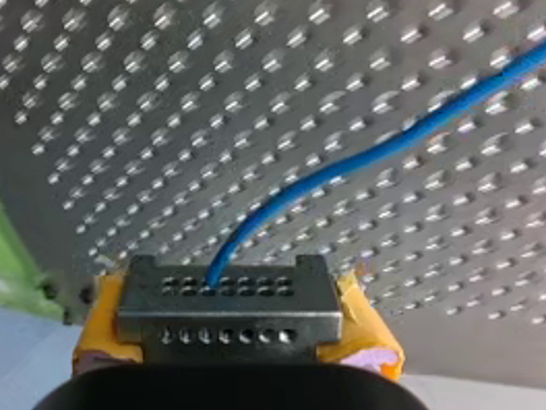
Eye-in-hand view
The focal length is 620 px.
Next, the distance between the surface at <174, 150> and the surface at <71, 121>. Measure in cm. roughly 5.2 centimeters
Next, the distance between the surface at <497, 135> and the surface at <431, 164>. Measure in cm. roughly 2.8 centimeters
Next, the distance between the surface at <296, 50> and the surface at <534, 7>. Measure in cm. roughly 8.0 centimeters
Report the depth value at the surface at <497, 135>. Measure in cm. Around 24.8 centimeters.
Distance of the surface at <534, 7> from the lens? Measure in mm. The camera is 210 millimeters from the surface at <534, 7>.
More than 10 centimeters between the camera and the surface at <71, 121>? Yes
